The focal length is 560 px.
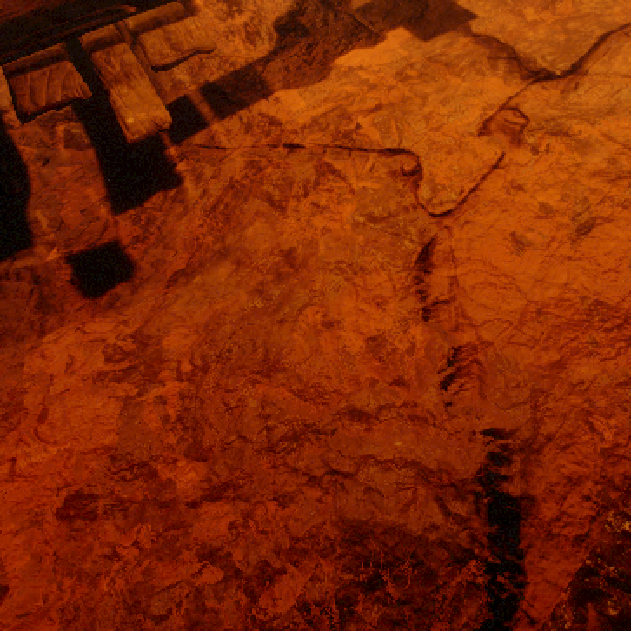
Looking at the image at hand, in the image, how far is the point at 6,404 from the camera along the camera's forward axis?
1.76 meters

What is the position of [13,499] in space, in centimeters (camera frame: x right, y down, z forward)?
(-72, 43, 143)

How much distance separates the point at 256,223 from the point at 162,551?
1222 mm

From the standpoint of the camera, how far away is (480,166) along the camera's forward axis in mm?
1997

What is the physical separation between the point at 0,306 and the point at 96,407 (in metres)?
0.78

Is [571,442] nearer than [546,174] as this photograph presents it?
Yes

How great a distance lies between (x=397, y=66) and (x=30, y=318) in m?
1.86

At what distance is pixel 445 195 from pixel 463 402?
2.76 ft

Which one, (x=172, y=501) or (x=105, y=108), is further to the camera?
(x=105, y=108)

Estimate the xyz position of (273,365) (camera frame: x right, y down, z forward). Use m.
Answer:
(-0.12, 0.14, 1.67)

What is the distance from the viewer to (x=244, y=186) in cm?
230

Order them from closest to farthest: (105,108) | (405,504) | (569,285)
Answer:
1. (405,504)
2. (569,285)
3. (105,108)

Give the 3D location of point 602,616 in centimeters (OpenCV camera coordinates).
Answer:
(57, 59, 112)

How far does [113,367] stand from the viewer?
181 centimetres

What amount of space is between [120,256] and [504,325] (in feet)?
4.96

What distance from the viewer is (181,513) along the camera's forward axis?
4.63 ft

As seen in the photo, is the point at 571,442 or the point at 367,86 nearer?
the point at 571,442

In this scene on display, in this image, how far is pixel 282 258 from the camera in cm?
202

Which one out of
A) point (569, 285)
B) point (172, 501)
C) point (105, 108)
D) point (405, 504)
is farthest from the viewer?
point (105, 108)

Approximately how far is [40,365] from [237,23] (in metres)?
2.03

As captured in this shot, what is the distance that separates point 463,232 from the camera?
187 centimetres

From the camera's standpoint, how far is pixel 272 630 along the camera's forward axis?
1.17 m

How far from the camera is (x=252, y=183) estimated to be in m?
2.30
